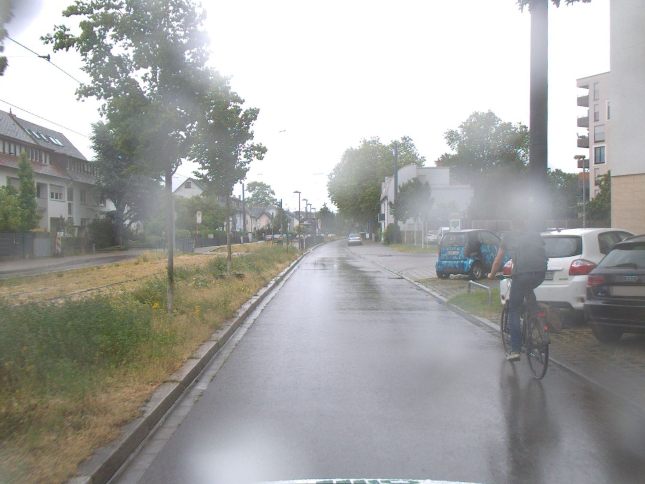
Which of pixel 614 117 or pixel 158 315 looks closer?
pixel 158 315

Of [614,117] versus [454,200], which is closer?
[614,117]

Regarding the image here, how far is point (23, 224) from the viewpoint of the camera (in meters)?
44.1

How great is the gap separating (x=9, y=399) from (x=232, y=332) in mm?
4989

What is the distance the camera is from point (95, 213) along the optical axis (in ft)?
224

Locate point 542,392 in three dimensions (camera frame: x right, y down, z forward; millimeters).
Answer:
(2262, 1474, 6654)

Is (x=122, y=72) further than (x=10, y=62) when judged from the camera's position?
Yes

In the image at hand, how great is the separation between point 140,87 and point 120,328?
4827mm

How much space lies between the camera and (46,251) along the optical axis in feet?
153

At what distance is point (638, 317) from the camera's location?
8.05 meters

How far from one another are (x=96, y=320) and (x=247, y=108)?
35.4 ft

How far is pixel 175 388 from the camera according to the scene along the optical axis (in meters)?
6.28

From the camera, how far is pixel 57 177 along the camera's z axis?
57.9 meters

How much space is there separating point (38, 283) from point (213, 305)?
1269cm

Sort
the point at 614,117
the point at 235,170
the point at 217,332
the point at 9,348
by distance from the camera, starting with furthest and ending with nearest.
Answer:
the point at 614,117 → the point at 235,170 → the point at 217,332 → the point at 9,348

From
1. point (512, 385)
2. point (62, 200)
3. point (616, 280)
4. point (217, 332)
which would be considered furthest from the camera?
point (62, 200)

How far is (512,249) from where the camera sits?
727 centimetres

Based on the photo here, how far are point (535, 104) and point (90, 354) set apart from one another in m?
11.7

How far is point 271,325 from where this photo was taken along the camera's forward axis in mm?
10489

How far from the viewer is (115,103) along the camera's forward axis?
9.34 metres

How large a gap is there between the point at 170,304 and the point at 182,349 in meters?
3.63

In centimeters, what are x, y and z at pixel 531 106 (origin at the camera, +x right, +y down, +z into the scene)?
(479, -296, 1483)

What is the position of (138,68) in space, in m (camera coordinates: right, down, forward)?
(-2.78, -2.48, 9.84)
